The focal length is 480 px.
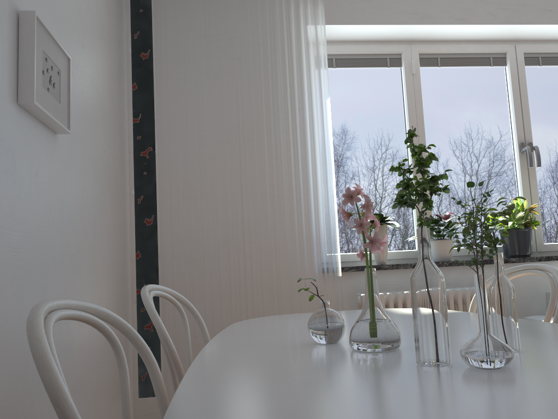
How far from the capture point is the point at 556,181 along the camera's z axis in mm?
3344

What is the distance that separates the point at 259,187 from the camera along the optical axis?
2795 mm

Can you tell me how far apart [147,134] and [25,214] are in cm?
157

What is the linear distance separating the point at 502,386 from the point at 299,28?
2.67m

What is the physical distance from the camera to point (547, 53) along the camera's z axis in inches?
135

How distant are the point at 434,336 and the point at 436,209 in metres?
2.57

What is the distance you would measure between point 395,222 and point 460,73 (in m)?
1.27

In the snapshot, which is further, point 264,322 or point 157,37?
point 157,37

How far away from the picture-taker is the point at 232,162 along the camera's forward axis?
2.83 m

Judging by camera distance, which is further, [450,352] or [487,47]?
[487,47]

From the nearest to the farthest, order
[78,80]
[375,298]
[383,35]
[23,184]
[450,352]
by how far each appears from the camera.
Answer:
[450,352]
[375,298]
[23,184]
[78,80]
[383,35]

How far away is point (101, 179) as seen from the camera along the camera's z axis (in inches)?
86.8

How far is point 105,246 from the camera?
2.23m

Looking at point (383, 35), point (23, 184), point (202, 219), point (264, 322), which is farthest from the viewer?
point (383, 35)

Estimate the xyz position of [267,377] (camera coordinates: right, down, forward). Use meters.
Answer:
(-0.02, 0.26, 0.80)

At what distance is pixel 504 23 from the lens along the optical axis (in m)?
3.15

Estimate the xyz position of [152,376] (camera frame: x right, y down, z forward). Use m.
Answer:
(-0.25, 0.31, 0.95)

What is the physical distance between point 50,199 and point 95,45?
0.97 metres

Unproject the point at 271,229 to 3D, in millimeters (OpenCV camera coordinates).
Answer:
(-45, 66, 2778)

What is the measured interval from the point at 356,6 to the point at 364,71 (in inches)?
16.7

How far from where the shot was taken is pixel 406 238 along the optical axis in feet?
10.5

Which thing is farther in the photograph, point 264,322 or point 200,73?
point 200,73

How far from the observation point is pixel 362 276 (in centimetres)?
288
